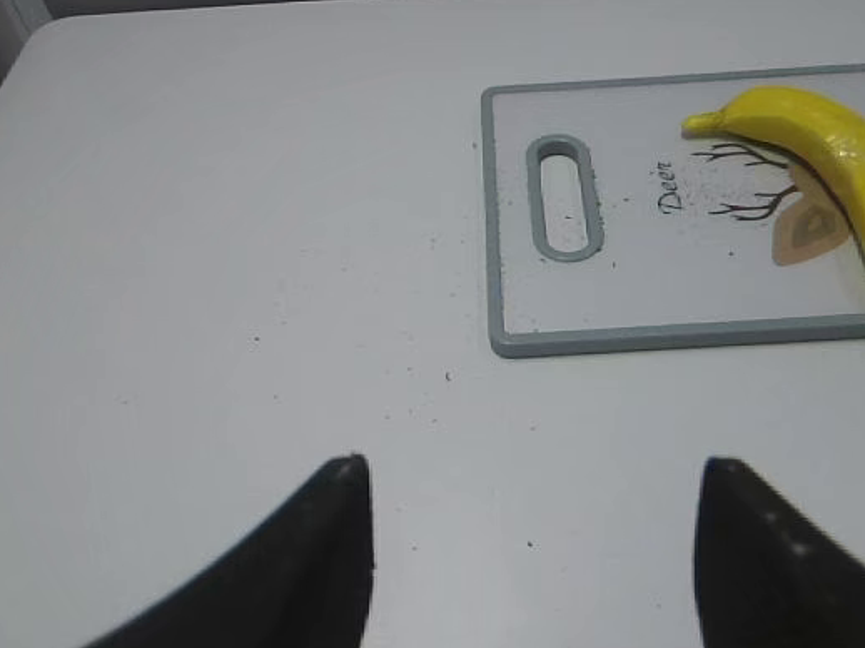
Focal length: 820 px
Should someone behind the camera, looking the same way, grab the banana with their right or left hand to avoid reaching across their body?
right
Should the camera pan left to bring the banana to the centre of the shot?
no
